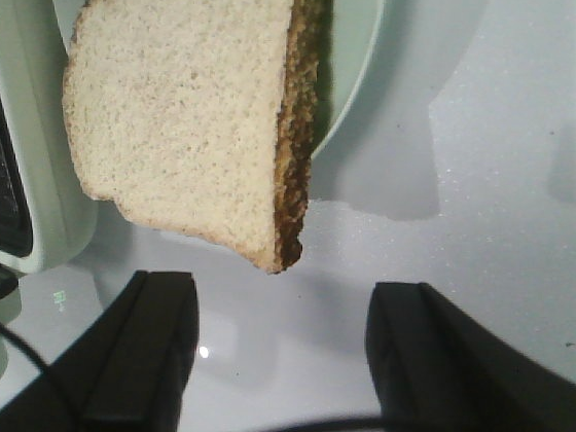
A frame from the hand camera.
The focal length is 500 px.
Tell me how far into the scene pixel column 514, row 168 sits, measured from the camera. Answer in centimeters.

Somewhere near 14.7 cm.

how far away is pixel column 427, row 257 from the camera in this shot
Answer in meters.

Depth: 0.172 m.

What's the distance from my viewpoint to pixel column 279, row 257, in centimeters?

Around 15.9 cm.

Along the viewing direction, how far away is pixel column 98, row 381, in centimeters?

The camera is 7.8 cm from pixel column 98, row 381.

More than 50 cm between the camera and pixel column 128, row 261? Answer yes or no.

No

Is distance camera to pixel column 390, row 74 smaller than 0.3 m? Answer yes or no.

Yes

